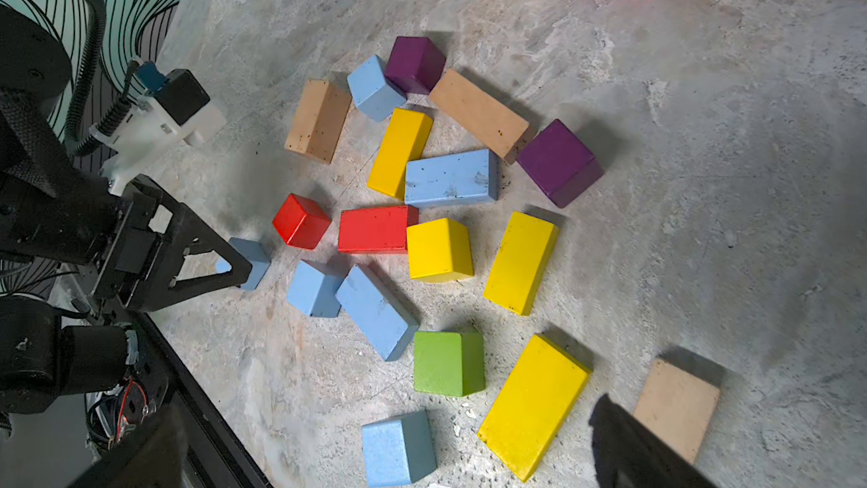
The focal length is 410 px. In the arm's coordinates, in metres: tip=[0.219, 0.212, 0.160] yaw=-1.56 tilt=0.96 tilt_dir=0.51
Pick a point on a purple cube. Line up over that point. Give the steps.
Purple cube: at (556, 159)
Going straight down, the gripper lands at: (539, 388)
Gap right in the picture ≈ 0.025 m
Gap up in the picture ≈ 0.106 m
Picture right, in the arm's axes = (cos(yaw), sin(yaw)) = (cos(-1.56), sin(-1.56)) = (0.011, -1.000)
Picture up, in the arm's axes = (-sin(yaw), cos(yaw)) = (1.000, 0.011)
Move = gap right × picture right + gap up × picture up = 0.025 × (0.011, -1.000) + 0.106 × (1.000, 0.011) = (0.106, -0.024) m
New position = tip + move = (0.219, 0.212) + (0.106, -0.024) = (0.325, 0.188) m
Distance to move = √(0.106² + (-0.024)²) = 0.109 m
Already lined up (within 0.02 m)? 0.109 ≥ 0.02, so no
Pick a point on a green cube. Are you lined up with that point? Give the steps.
Green cube: at (450, 354)
Going straight down, the gripper lands at: (539, 388)
Gap right in the picture ≈ -0.041 m
Gap up in the picture ≈ 0.014 m
Picture right, in the arm's axes = (cos(yaw), sin(yaw)) = (cos(-1.56), sin(-1.56)) = (0.011, -1.000)
Picture up, in the arm's axes = (-sin(yaw), cos(yaw)) = (1.000, 0.011)
Move = gap right × picture right + gap up × picture up = -0.041 × (0.011, -1.000) + 0.014 × (1.000, 0.011) = (0.014, 0.041) m
New position = tip + move = (0.219, 0.212) + (0.014, 0.041) = (0.233, 0.253) m
Distance to move = √(0.014² + 0.041²) = 0.043 m
Lined up (within 0.02 m)? 0.043 ≥ 0.02, so no
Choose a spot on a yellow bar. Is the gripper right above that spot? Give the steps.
Yellow bar: at (410, 126)
Going straight down, the gripper lands at: (539, 388)
Gap right in the picture ≈ -0.069 m
Gap up in the picture ≈ 0.158 m
Picture right, in the arm's axes = (cos(yaw), sin(yaw)) = (cos(-1.56), sin(-1.56)) = (0.011, -1.000)
Picture up, in the arm's axes = (-sin(yaw), cos(yaw)) = (1.000, 0.011)
Move = gap right × picture right + gap up × picture up = -0.069 × (0.011, -1.000) + 0.158 × (1.000, 0.011) = (0.157, 0.071) m
New position = tip + move = (0.219, 0.212) + (0.157, 0.071) = (0.376, 0.283) m
Distance to move = √(0.157² + 0.071²) = 0.172 m
Lined up (within 0.02 m)? 0.172 ≥ 0.02, so no
